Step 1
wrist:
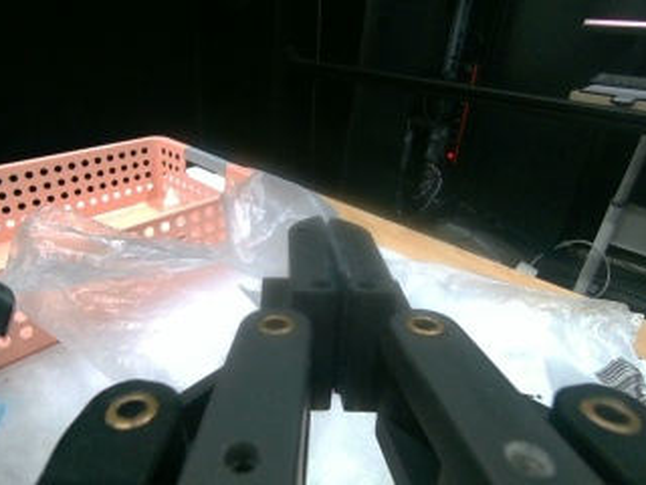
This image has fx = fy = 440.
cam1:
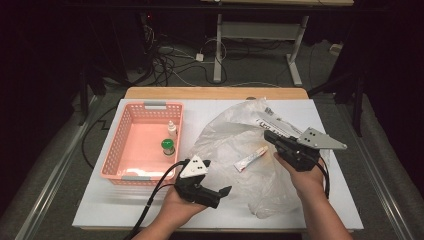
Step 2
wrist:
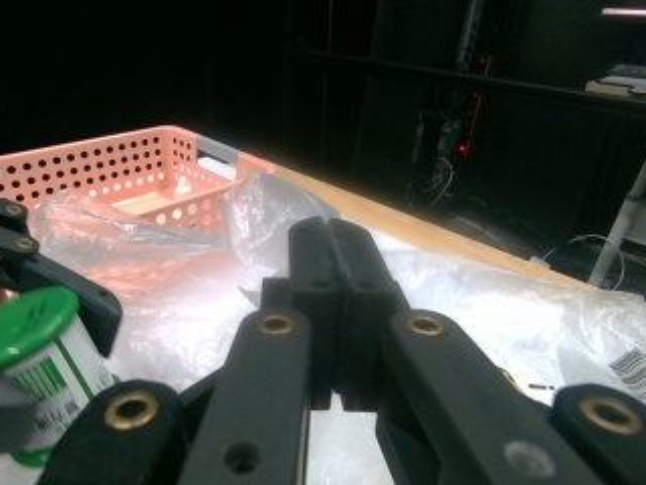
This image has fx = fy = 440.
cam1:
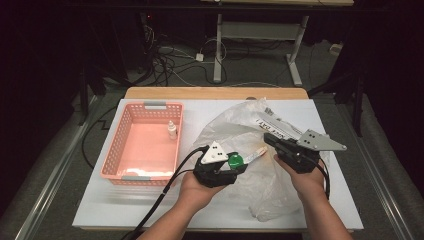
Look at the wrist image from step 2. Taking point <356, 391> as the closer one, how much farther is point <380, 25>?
Approximately 1.29 metres.
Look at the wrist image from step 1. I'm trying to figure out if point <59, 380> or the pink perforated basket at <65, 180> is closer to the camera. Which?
Closer: point <59, 380>
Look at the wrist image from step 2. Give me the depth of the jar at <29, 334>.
0.12 metres, roughly.
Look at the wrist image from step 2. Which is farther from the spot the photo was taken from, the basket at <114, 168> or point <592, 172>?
I think point <592, 172>.
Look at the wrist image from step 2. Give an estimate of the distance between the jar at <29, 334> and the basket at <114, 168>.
roughly 0.43 metres
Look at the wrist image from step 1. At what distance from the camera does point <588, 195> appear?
Depth: 1.53 metres.
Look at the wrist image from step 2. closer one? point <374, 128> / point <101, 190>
Point <101, 190> is the nearer one.
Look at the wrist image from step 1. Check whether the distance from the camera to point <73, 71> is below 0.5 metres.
No.
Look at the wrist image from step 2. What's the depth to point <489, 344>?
0.33 metres.
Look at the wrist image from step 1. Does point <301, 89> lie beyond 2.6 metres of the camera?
No.
